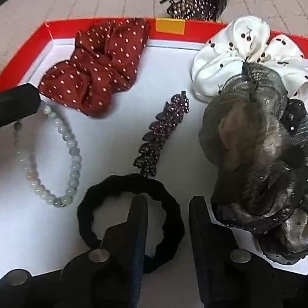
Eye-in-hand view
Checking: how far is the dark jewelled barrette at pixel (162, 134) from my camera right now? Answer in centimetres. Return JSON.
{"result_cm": 16.9}
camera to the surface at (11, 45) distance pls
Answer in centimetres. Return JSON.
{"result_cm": 27.1}
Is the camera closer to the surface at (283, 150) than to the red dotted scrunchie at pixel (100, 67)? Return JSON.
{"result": true}
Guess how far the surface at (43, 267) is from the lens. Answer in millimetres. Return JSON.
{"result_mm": 139}
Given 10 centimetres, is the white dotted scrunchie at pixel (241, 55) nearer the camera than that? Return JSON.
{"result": false}
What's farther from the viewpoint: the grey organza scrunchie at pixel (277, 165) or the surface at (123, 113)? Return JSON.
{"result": "surface at (123, 113)"}
